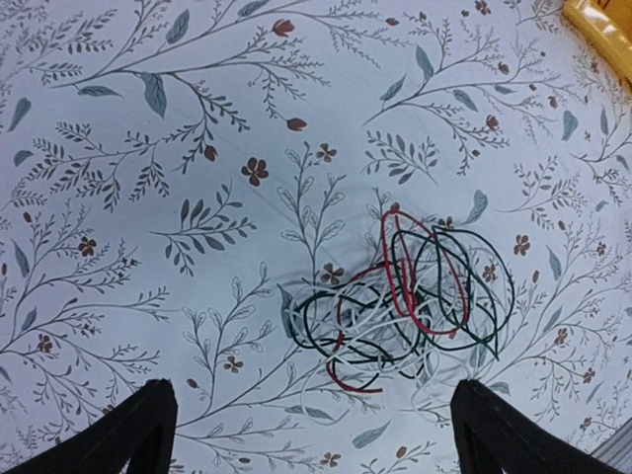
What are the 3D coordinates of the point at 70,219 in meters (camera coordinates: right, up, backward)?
(-0.169, 0.009, -0.193)

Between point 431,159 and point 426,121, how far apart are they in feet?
0.09

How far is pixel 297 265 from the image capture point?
20.6 cm

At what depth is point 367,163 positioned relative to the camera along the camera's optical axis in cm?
20.9

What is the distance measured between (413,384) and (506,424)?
0.531ft

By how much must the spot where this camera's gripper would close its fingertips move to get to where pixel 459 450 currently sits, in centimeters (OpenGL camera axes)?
(4.5, -1.6, 1.1)

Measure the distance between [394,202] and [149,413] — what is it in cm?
17.9

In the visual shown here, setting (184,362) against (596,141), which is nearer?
(184,362)

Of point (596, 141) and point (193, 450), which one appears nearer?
point (193, 450)

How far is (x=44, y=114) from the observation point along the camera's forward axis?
19.0cm

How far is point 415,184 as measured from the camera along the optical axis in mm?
211

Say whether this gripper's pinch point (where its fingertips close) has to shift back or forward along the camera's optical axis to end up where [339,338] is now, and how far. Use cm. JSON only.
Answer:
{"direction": "forward", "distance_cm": 11.3}

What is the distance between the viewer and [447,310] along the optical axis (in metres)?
0.21

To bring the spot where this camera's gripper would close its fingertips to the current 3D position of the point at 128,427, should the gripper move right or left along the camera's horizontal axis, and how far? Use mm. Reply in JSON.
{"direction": "left", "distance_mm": 46}

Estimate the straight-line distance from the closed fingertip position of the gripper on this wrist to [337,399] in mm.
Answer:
130

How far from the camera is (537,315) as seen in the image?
8.67 inches

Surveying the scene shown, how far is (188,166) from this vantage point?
20.0 cm

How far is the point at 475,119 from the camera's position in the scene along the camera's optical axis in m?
0.21

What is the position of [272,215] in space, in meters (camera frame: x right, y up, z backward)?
(-0.025, 0.010, -0.204)

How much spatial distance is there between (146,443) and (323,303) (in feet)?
0.47

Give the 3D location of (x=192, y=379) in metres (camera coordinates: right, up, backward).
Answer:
(-0.081, -0.098, -0.200)

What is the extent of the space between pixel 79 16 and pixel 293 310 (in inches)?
11.39

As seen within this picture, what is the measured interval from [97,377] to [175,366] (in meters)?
0.07

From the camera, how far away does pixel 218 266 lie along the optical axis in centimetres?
20.2
